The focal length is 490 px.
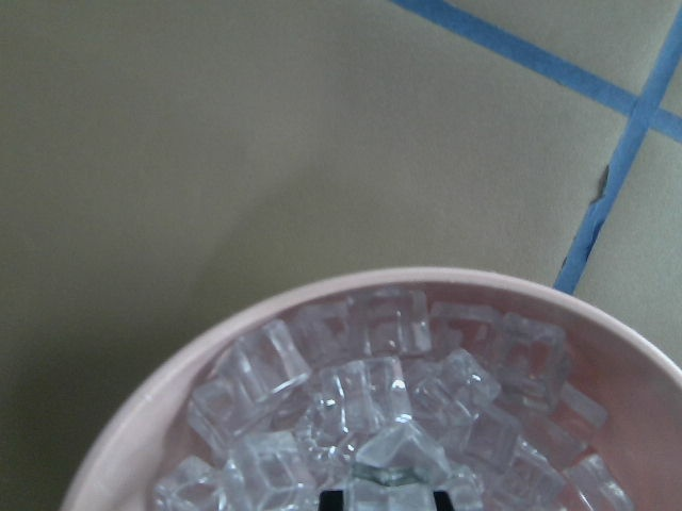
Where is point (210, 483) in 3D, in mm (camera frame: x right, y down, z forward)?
(-46, 81, 172)

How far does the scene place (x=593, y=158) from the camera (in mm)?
225

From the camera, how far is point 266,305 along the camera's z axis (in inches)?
4.81

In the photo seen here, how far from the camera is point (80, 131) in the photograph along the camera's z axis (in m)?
0.212

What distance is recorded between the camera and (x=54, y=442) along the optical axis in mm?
220

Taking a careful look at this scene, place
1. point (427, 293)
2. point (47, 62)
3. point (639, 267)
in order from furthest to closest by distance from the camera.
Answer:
1. point (639, 267)
2. point (47, 62)
3. point (427, 293)

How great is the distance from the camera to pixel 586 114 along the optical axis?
0.732ft

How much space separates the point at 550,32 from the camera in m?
0.220

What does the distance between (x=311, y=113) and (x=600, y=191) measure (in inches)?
5.37

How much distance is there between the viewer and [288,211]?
0.219 meters

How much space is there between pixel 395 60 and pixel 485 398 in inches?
5.73

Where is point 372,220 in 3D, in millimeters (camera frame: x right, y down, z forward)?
(14, -15, 221)

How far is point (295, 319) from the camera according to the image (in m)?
0.165

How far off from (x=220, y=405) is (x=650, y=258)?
202 millimetres

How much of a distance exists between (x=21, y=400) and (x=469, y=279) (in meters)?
0.206

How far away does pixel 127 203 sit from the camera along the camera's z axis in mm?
215

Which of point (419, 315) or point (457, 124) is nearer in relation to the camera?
point (419, 315)

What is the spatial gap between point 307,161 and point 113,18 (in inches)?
4.00

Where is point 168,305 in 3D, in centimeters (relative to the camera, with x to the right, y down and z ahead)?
(-7.7, 2.3, 21.9)

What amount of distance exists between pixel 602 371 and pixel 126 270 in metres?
0.190

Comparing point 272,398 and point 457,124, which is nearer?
point 272,398

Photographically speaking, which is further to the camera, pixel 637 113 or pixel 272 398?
pixel 637 113

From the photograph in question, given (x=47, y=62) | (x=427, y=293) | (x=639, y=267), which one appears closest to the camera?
(x=427, y=293)
